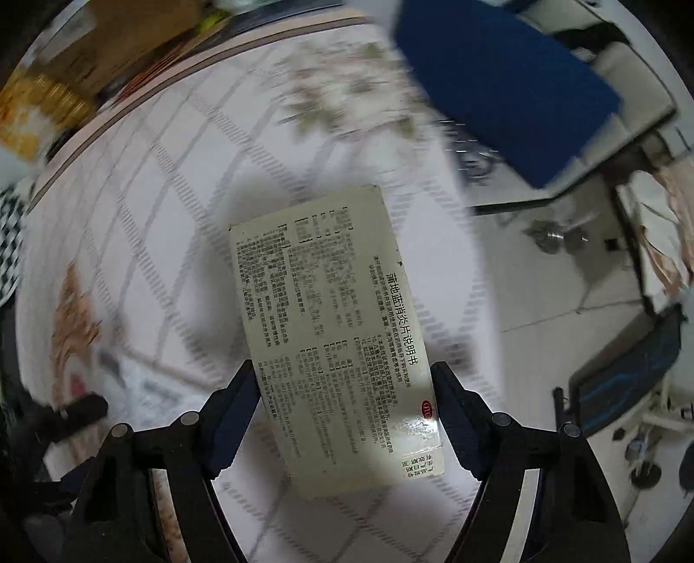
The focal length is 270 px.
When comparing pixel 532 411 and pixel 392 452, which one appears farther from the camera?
pixel 532 411

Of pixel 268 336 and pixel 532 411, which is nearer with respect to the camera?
pixel 268 336

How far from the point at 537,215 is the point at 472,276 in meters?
0.95

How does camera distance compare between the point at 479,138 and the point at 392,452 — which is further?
the point at 479,138

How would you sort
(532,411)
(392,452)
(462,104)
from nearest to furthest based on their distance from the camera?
1. (392,452)
2. (462,104)
3. (532,411)

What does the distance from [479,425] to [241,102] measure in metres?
0.22

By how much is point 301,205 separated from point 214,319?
72mm

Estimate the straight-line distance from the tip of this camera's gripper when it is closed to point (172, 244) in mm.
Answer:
122

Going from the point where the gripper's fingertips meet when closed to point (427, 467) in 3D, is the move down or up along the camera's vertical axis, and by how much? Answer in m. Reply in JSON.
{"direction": "down", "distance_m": 0.046}

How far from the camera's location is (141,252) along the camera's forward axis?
135mm

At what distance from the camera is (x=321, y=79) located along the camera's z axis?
137 millimetres

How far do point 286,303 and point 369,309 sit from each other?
0.118 feet

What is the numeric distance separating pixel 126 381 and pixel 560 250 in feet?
4.13

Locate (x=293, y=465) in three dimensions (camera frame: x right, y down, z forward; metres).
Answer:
(-0.022, 0.076, 0.099)

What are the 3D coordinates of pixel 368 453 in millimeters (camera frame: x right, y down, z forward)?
(11, 71, 104)

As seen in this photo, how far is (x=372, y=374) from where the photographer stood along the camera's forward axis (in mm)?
110

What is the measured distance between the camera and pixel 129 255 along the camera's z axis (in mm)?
137

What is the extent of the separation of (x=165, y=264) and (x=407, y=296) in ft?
0.44

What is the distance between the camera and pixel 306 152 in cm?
13.1

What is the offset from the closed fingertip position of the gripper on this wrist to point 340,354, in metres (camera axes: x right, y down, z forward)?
(-0.002, -0.011, -0.018)

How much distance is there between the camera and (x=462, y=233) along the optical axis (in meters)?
0.12

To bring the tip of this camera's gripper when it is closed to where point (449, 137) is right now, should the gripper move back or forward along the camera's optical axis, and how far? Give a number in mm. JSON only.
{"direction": "forward", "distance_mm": 296}

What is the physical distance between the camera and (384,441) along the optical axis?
10.6 cm

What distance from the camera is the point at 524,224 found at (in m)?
0.84

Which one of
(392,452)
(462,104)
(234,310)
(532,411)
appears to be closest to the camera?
(392,452)

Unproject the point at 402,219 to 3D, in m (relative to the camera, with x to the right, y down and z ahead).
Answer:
(0.029, -0.036, 0.124)

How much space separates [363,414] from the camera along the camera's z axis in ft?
0.35
